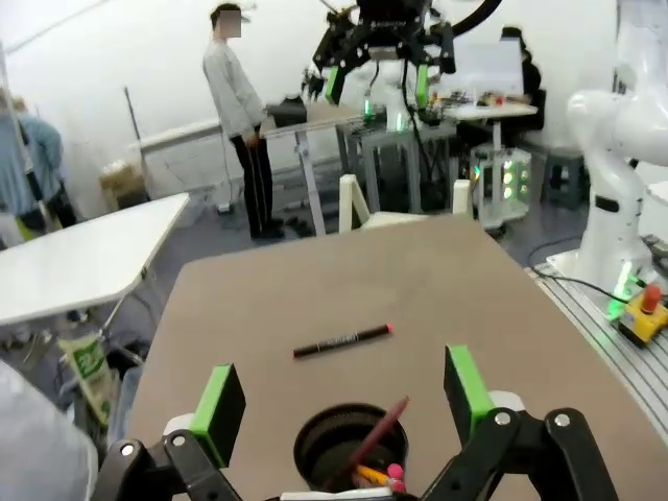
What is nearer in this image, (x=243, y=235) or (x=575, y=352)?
(x=575, y=352)

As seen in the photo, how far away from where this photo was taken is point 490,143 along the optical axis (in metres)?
2.311

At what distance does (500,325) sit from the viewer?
0.469m

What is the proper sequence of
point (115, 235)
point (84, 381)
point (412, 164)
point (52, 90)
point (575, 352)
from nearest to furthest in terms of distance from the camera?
1. point (575, 352)
2. point (115, 235)
3. point (84, 381)
4. point (412, 164)
5. point (52, 90)

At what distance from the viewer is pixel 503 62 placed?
1.908 meters

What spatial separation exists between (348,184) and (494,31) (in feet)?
11.032

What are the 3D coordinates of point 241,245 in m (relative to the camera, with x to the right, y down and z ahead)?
(-0.707, -0.107, 2.818)

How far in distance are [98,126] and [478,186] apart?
3998 millimetres

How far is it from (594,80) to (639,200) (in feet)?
8.856

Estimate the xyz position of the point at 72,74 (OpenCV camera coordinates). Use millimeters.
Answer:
(-2994, -2116, 3205)

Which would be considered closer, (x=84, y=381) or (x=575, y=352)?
(x=575, y=352)

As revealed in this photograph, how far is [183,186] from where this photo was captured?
3.741 meters

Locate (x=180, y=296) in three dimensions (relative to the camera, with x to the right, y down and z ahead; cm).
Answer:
(-27.8, 6.6, 63.9)

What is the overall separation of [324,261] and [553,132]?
11.061 ft

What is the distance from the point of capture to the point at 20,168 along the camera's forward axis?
1808 millimetres

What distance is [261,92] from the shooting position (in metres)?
3.674

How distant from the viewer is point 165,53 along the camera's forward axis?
331.9 cm

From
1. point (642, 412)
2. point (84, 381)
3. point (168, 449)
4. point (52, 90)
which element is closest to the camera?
point (168, 449)

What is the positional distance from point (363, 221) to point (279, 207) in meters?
2.014

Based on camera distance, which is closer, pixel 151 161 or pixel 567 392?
pixel 567 392

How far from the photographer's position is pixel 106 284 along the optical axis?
2.397ft

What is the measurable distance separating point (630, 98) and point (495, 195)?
200.7 centimetres

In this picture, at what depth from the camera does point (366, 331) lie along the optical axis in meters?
0.492
